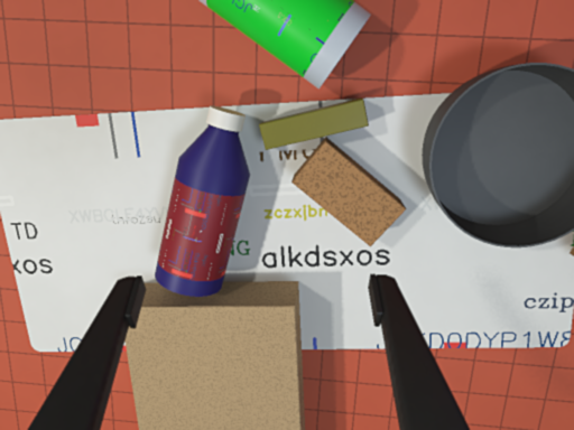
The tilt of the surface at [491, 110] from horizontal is 0°.
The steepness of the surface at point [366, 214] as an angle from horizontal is 0°.
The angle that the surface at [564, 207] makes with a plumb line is 5°.
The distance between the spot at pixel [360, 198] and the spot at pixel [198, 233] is 0.136 m.
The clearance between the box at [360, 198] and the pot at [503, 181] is 0.023 m.
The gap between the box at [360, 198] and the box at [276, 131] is 0.003 m.
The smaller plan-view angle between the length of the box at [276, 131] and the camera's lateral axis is 14°.
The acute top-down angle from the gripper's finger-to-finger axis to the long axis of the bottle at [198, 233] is 74°.
